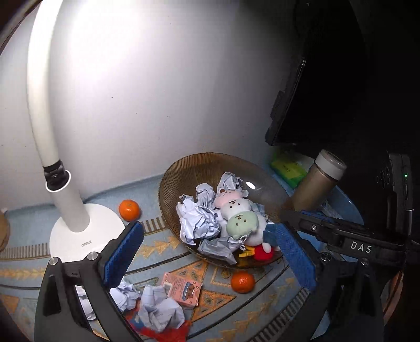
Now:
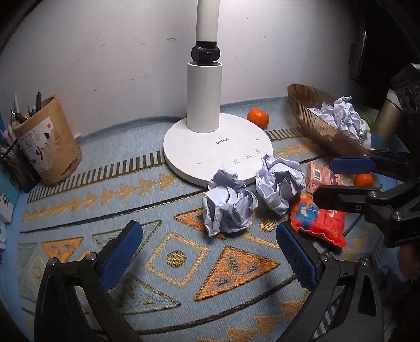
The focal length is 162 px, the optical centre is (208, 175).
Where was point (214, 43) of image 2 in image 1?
[56, 164]
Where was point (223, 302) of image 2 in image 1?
out of view
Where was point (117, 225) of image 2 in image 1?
[33, 295]
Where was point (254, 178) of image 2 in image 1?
hidden
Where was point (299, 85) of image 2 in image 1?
[195, 155]
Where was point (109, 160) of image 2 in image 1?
[24, 242]
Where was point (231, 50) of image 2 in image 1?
[99, 140]
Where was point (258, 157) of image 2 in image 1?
hidden
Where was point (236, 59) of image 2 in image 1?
[106, 148]
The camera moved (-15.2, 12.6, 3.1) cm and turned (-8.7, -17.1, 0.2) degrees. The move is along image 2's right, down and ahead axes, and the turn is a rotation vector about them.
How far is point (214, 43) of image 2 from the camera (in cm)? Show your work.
Match in image 1: (56, 164)
Lens distortion: too large to triangulate
Depth by eye ≈ 15.0 cm
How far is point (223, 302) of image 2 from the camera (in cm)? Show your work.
Match in image 1: out of view, so can't triangulate
Depth by eye ≈ 10.9 cm
